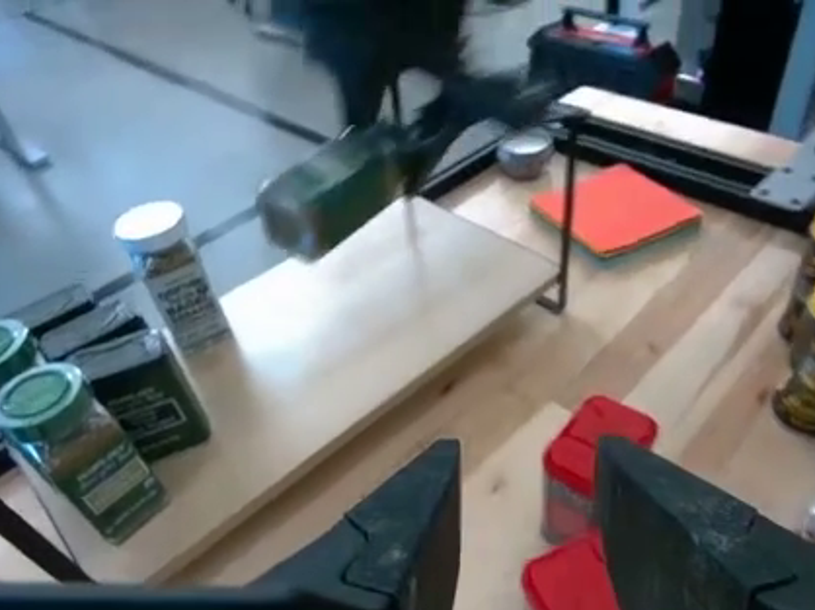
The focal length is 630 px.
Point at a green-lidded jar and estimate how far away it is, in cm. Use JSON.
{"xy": [71, 439], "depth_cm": 32.1}
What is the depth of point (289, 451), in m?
0.415
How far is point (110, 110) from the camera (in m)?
3.128
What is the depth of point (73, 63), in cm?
363.8
